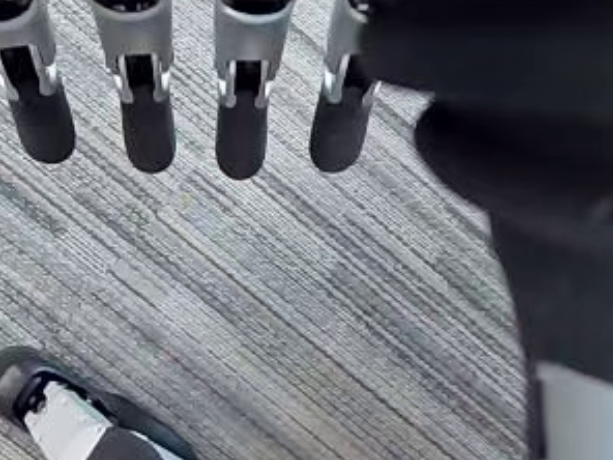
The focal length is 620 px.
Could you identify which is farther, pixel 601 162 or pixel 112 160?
pixel 112 160

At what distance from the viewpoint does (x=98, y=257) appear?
50.5 centimetres

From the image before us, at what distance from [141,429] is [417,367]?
253mm

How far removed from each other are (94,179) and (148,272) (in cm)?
9.2

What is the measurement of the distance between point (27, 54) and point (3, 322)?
38.9cm

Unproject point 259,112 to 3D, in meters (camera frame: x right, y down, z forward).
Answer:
(-0.013, -0.033, 0.181)

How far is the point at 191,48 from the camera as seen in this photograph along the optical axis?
58.1cm

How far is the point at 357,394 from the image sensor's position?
55.5 centimetres

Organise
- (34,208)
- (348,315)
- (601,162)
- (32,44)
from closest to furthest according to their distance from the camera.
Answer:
1. (601,162)
2. (32,44)
3. (34,208)
4. (348,315)

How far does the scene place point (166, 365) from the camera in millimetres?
504

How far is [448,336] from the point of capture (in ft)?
1.964

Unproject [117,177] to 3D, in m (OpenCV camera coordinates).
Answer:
(-0.162, -0.045, 0.527)

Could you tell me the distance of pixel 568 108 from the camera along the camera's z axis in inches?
1.78

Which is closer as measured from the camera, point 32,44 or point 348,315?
point 32,44

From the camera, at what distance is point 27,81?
0.498ft

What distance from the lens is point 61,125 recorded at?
6.73 inches

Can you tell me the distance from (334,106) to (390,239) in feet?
1.508

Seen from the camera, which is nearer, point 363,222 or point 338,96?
point 338,96

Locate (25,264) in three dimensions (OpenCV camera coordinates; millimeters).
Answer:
(-226, 27, 484)

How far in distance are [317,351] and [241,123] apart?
0.393 metres

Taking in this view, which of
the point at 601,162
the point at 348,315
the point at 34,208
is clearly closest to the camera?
the point at 601,162

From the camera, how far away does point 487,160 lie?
51 millimetres

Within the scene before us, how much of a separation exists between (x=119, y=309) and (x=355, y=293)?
0.694 feet
